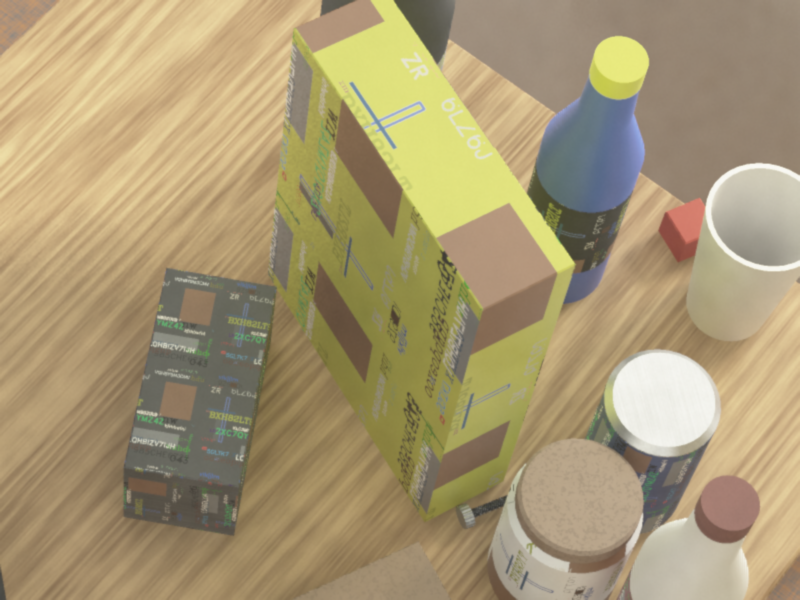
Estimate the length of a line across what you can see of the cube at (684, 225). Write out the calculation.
True span ≈ 3.1 cm
Endpoints: (677, 207), (695, 252)
Apparent span = √((695 - 677)² + (252 - 207)²) = 48 px
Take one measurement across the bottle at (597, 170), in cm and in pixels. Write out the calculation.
True span ≈ 5.8 cm
Endpoints: (538, 151), (634, 183)
Apparent span = √((634 - 538)² + (183 - 151)²) = 101 px
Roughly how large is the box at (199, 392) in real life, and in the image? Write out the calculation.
True span ≈ 14.6 cm
Endpoints: (174, 525), (221, 277)
Apparent span = √((221 - 174)² + (525 - 277)²) = 252 px
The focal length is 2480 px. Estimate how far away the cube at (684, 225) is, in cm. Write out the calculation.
Depth = focal length × true span / apparent span = 2480 × 3.1 / 48 = 160.2 cm
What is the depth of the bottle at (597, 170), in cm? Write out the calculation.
Depth = focal length × true span / apparent span = 2480 × 5.8 / 101 = 142.4 cm
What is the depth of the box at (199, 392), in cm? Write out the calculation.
Depth = focal length × true span / apparent span = 2480 × 14.6 / 252 = 143.7 cm
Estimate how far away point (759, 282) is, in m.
1.46
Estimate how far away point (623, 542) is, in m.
1.35
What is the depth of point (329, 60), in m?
1.29
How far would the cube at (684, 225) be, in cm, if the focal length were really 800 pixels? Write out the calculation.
Depth = focal length × true span / apparent span = 800 × 3.1 / 48 = 51.7 cm
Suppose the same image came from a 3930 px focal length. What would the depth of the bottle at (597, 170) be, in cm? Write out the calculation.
Depth = focal length × true span / apparent span = 3930 × 5.8 / 101 = 225.7 cm
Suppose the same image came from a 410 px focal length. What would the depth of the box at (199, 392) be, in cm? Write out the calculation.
Depth = focal length × true span / apparent span = 410 × 14.6 / 252 = 23.8 cm
